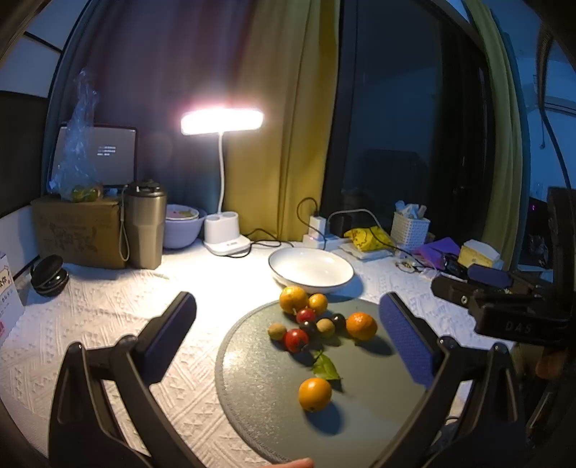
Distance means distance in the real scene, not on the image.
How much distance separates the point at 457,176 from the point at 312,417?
1232 millimetres

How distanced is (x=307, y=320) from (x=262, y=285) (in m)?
0.144

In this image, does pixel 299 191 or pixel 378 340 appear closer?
pixel 378 340

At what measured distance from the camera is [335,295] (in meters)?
0.388

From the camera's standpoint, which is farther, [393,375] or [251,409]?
[393,375]

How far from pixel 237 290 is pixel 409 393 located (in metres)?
0.313

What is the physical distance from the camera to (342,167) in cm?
66.9

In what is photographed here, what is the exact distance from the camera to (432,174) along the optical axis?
908mm

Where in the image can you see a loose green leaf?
[325,367]

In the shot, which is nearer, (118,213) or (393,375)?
(393,375)

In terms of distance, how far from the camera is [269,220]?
24.01 inches

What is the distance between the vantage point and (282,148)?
1.716ft

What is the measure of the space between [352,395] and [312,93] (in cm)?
60.7

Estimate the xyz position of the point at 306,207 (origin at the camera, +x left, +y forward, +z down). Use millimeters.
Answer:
(-58, 613, -72)

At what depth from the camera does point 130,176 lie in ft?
1.387

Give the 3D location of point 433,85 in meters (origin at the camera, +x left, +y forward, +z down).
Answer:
(-0.775, 0.764, -0.771)

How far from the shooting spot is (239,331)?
0.272 m

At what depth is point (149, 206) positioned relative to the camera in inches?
12.98
